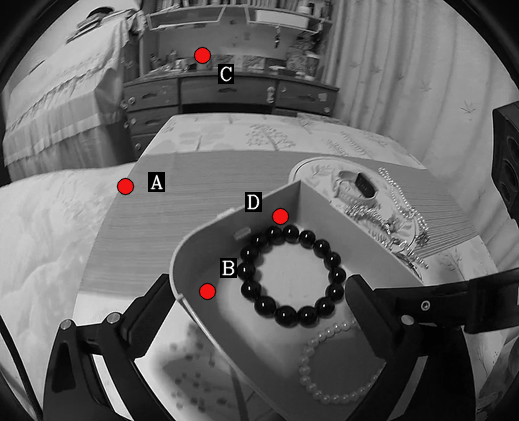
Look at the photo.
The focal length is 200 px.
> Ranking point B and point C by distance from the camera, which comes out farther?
I'd go with point C.
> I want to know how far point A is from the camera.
Somewhere near 21.9 centimeters.
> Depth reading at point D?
The depth is 17.8 centimeters.
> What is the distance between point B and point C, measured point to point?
About 157.2 centimeters.
